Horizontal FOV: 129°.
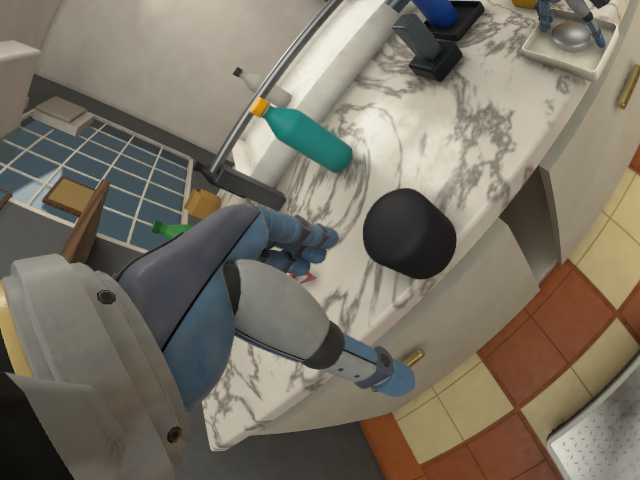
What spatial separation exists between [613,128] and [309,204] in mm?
772

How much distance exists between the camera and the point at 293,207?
646 millimetres

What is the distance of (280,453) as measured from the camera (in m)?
0.860

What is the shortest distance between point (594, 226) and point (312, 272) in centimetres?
106.3

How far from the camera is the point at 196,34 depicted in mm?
2039

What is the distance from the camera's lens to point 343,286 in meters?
0.449

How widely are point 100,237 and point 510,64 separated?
1.568 m

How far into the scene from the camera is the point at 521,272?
1.835 feet

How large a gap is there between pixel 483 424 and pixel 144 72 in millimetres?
3552

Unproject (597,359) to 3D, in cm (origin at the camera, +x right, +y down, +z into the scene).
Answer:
(94.5, 40.7, 57.0)

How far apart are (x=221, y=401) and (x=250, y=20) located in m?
3.000

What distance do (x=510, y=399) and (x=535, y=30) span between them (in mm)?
1116

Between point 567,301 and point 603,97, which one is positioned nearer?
point 603,97

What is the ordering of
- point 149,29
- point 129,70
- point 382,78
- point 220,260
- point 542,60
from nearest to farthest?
point 220,260 → point 542,60 → point 382,78 → point 149,29 → point 129,70

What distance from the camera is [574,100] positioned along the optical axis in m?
0.245

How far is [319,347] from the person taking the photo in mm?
89

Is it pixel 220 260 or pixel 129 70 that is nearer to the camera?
pixel 220 260

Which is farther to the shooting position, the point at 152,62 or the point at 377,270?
the point at 152,62

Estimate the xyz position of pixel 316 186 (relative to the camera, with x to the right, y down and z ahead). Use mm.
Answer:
(-8, -115, 602)

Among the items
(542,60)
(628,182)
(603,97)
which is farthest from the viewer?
(628,182)

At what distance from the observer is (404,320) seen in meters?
0.486

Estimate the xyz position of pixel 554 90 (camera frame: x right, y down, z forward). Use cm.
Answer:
(31.7, -20.2, 25.2)

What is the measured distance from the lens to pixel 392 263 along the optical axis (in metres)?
0.301
